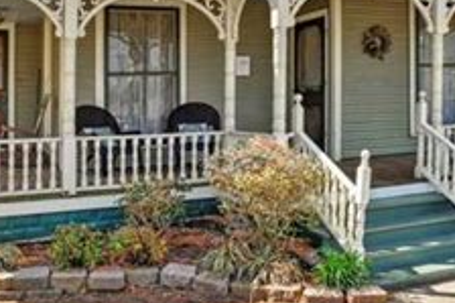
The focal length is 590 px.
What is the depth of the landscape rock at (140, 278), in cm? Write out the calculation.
Opposite edges: (126, 277), (158, 277)
Real size ≈ 29.4 cm
Size in the image = 158 - 126 = 32 px
Distance from the camera = focal length · real size / size in the image = 590 · 29.4 / 32 = 542.1 cm
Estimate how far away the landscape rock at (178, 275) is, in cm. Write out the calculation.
Opposite edges: (160, 275), (196, 275)
Real size ≈ 32.8 cm
Size in the image = 196 - 160 = 36 px
Distance from the camera = focal length · real size / size in the image = 590 · 32.8 / 36 = 537.6 cm
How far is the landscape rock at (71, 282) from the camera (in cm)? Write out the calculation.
Opposite edges: (49, 281), (86, 281)
Real size ≈ 32.9 cm
Size in the image = 86 - 49 = 37 px
Distance from the camera = focal length · real size / size in the image = 590 · 32.9 / 37 = 524.6 cm
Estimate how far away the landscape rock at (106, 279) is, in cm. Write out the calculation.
Opposite edges: (87, 279), (125, 279)
Real size ≈ 34.4 cm
Size in the image = 125 - 87 = 38 px
Distance from the camera = focal length · real size / size in the image = 590 · 34.4 / 38 = 534.1 cm
